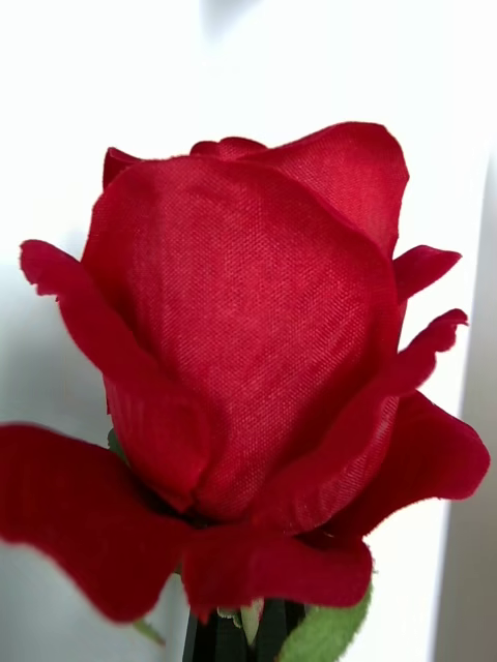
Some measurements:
The point at (300, 55) is at a depth of 0.136 m.
Comparing how far the point at (24, 562) and the point at (475, 325) are from the camera, the farther is the point at (475, 325).
The distance between the lens and the point at (397, 530) is 0.135 m.
Judging by eye, the point at (461, 223) is 0.144 m from the camera.
The segment joining the point at (397, 530) and the point at (24, 562) has a length of 0.115 m.
In camera coordinates, the point at (447, 58) has a depth of 0.146 m.
Judging by eye, the point at (443, 37) is 0.146 m from the camera.
